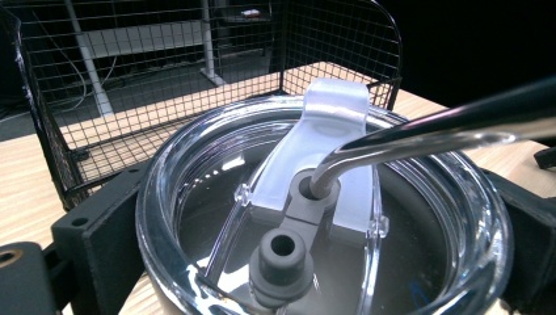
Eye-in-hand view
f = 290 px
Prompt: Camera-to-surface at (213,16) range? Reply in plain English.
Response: The camera sees the surface at (213,16) at a depth of 1989 mm.

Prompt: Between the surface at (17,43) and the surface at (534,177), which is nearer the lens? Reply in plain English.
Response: The nearer to the camera, of the surface at (534,177) and the surface at (17,43), is the surface at (17,43).

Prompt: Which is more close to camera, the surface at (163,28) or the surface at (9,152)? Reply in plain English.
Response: Checking the surface at (163,28) against the surface at (9,152), the one with less depth is the surface at (9,152).

